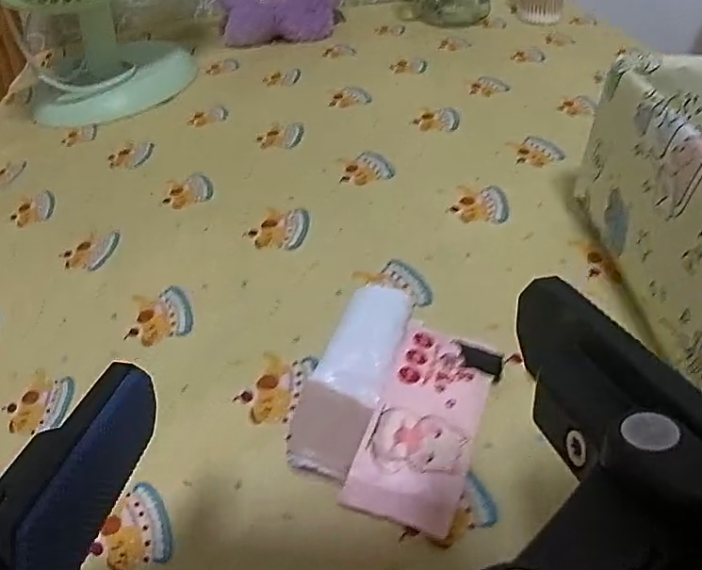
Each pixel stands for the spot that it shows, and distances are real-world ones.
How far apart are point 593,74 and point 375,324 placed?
37.9cm

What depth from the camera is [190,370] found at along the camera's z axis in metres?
0.26

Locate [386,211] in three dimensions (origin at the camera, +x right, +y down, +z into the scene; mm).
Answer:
(21, -43, 341)

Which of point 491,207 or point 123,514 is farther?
point 491,207

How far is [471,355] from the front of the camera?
0.24 meters

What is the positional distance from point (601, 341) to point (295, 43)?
1.871 ft

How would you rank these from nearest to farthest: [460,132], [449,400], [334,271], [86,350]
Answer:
[449,400], [86,350], [334,271], [460,132]

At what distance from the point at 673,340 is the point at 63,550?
0.768 feet

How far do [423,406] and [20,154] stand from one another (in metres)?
0.41

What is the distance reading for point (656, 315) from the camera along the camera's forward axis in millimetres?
237

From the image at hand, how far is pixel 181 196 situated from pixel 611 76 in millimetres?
271

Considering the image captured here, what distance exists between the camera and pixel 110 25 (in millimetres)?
482

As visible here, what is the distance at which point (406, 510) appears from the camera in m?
0.20

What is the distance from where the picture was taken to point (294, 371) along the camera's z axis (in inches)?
10.12

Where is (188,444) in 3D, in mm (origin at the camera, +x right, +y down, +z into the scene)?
(-67, 67, 230)

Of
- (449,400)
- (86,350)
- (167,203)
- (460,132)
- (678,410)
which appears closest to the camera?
(678,410)

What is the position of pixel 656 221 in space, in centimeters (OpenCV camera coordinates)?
(13.1, -2.4, 22.4)

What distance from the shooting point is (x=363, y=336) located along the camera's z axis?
0.24 metres

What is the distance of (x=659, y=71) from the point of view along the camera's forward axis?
0.25m

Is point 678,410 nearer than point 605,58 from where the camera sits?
Yes

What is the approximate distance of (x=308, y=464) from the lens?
21.5 centimetres

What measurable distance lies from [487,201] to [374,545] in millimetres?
219

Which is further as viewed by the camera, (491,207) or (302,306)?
(491,207)
